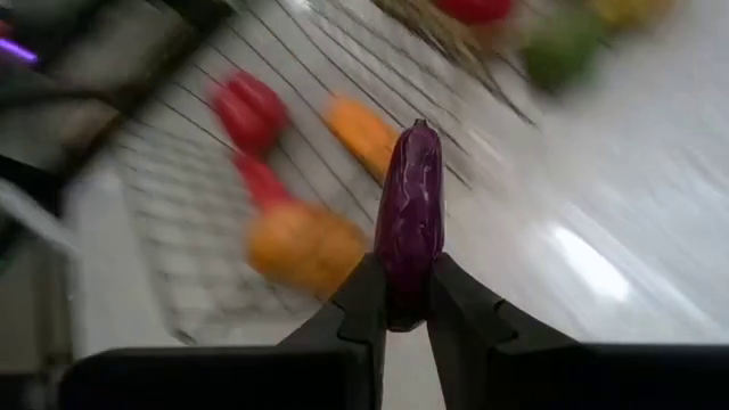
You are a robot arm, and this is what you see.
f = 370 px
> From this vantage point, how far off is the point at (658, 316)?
The depth is 21.4 centimeters.
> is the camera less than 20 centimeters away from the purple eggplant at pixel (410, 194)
Yes.
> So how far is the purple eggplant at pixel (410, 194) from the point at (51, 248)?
About 64.6 centimeters.
